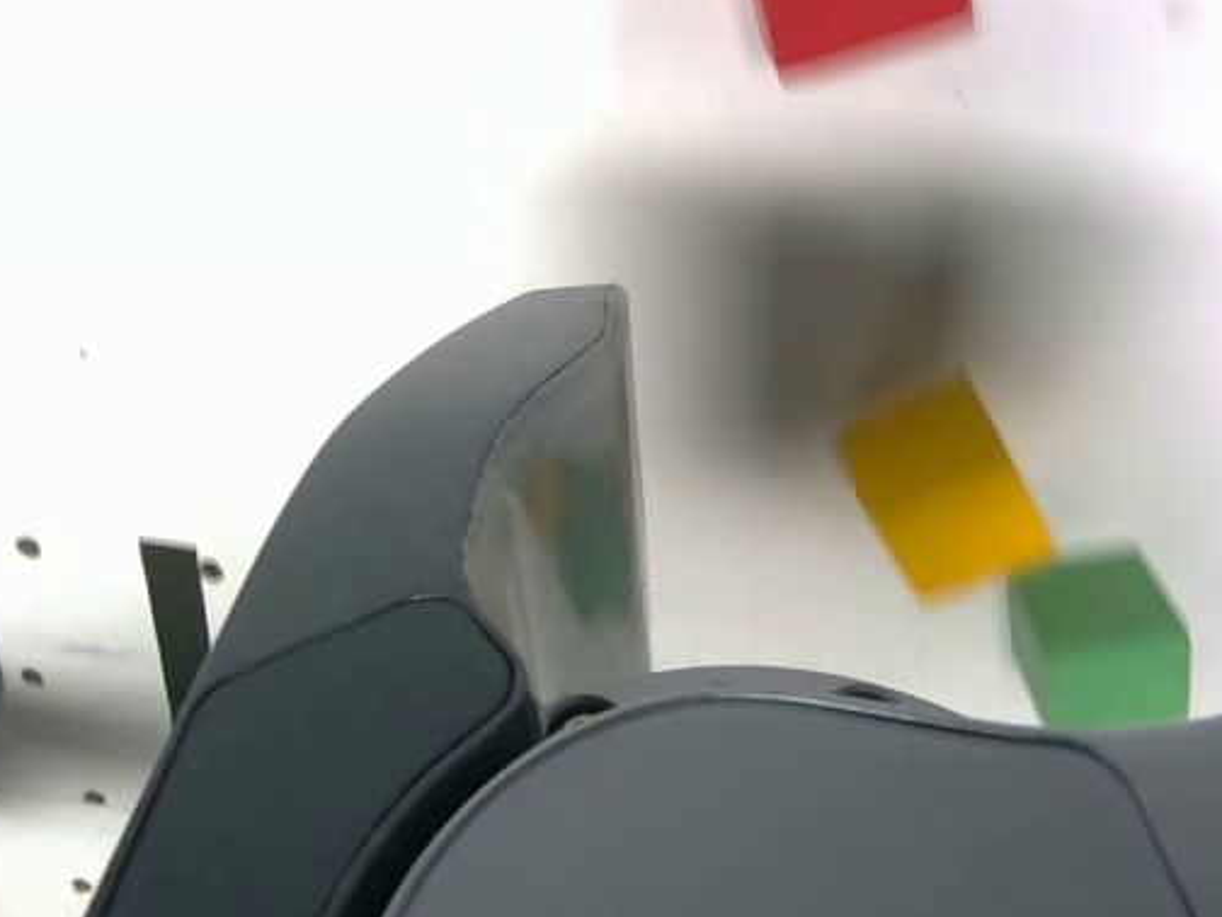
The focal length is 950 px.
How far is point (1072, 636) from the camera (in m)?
0.276
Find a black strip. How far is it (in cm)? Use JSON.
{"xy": [173, 576], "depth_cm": 32.8}
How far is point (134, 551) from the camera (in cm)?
32.4
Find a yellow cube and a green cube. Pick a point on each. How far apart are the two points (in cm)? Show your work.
Yellow cube: pixel (939, 483), depth ≈ 25.8 cm
Green cube: pixel (1099, 641), depth ≈ 27.2 cm
Gap across the image ≈ 7.0 cm
Depth gap = 27.2 − 25.8 = 1.4 cm
Straight-line distance = √(gap across the image² + depth gap²) = √(7.0² + 1.4²) = 7.1 cm
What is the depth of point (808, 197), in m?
0.248
